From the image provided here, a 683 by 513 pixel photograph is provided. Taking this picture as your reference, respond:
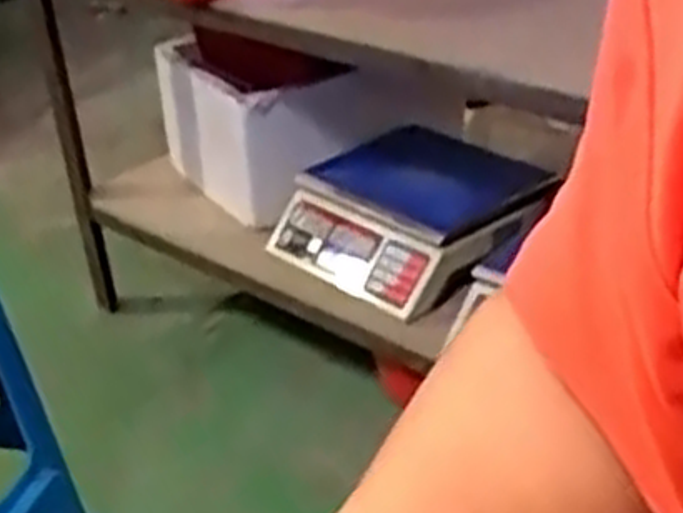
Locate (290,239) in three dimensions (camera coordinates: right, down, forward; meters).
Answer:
(-0.062, -0.021, 1.483)

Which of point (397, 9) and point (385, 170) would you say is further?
point (385, 170)

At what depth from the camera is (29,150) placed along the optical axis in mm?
2122

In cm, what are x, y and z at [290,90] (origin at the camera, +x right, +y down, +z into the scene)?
(-6.2, -19.9, 147.7)

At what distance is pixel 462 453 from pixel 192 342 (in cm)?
138.2

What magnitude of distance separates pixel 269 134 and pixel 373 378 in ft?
1.162

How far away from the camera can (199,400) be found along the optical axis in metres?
1.600

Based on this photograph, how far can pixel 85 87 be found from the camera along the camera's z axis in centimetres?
216.2

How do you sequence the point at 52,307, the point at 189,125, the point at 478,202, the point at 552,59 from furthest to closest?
the point at 52,307, the point at 189,125, the point at 478,202, the point at 552,59

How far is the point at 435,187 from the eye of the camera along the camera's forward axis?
56.01 inches

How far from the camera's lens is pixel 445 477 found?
1.112 feet

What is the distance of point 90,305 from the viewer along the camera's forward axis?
178.5 cm

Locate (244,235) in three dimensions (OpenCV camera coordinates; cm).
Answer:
(-12.1, -2.6, 151.2)

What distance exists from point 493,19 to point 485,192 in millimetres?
248

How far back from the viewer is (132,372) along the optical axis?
1.673 metres

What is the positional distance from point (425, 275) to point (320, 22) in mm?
313

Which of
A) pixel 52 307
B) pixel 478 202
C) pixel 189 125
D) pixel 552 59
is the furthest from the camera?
pixel 52 307

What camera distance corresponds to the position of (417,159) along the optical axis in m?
1.466

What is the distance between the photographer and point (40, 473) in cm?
127.0

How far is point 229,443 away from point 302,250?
27.4cm

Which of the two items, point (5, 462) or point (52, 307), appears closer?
point (5, 462)

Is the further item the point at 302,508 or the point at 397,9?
the point at 302,508

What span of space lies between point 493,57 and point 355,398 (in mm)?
557
